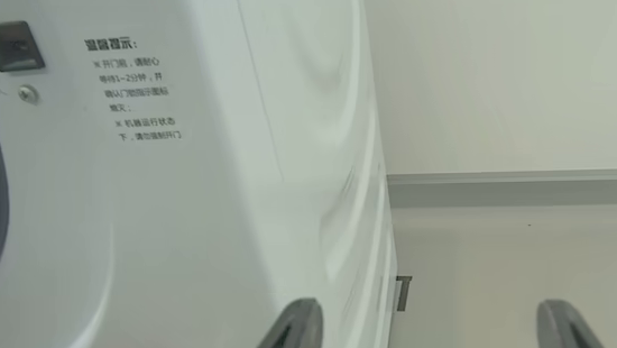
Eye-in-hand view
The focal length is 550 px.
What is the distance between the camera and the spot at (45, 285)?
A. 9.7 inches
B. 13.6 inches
B.
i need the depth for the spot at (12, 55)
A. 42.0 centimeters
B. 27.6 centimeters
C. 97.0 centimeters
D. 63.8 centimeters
B.
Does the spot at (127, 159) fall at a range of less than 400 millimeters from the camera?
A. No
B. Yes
B.
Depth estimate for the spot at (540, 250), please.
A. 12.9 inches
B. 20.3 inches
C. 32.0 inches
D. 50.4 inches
C.
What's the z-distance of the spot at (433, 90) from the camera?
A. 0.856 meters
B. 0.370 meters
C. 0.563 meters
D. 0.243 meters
A.
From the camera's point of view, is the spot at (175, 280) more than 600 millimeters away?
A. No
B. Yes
A.
